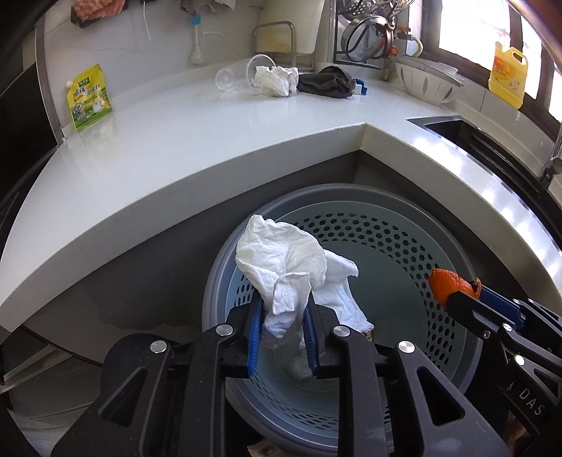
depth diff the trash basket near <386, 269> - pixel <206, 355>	219mm
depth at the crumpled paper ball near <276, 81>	242mm
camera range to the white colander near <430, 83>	331mm
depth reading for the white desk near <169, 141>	180mm
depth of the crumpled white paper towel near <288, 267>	105mm
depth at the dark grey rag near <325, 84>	265mm
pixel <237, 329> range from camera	83mm
